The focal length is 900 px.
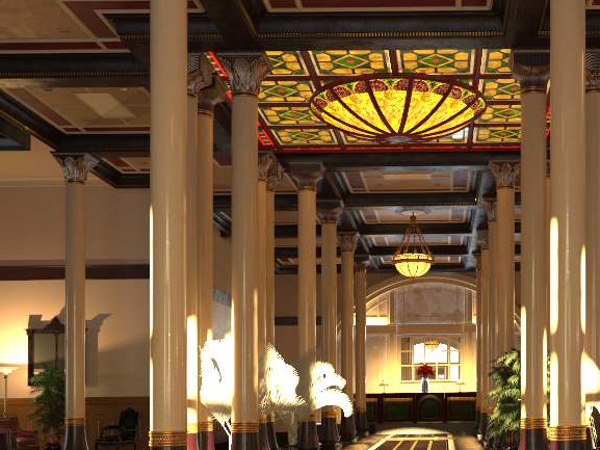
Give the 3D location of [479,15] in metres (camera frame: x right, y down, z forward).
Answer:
(2.30, -2.69, 12.17)

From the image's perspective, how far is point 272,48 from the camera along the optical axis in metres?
12.9

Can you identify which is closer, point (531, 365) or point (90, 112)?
point (531, 365)

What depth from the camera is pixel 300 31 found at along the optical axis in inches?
495

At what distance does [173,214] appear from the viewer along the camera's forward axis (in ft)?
30.6

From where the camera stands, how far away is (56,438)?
21186 millimetres

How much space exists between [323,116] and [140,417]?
892 centimetres

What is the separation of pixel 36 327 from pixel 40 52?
360 inches

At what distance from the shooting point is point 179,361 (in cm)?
909

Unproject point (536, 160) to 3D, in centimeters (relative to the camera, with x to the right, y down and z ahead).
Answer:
(315, -90, 1227)

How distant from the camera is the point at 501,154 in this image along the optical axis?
18.4 m

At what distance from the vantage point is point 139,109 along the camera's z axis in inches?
660

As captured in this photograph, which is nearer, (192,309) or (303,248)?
(192,309)

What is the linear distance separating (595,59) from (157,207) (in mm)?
6392

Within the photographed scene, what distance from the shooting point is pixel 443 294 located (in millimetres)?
33801

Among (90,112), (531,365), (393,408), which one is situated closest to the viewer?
(531,365)

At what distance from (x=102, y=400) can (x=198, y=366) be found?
8647 mm

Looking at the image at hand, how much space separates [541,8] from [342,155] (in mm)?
7987

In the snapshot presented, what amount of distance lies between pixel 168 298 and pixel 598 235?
5982 millimetres

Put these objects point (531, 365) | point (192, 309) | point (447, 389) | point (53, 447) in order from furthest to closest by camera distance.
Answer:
point (447, 389) > point (53, 447) > point (192, 309) > point (531, 365)

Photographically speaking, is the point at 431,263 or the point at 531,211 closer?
the point at 531,211

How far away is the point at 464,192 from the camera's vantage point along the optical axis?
72.5 feet

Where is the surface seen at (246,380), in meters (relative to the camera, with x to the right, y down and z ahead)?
(-0.71, 2.09, 12.33)
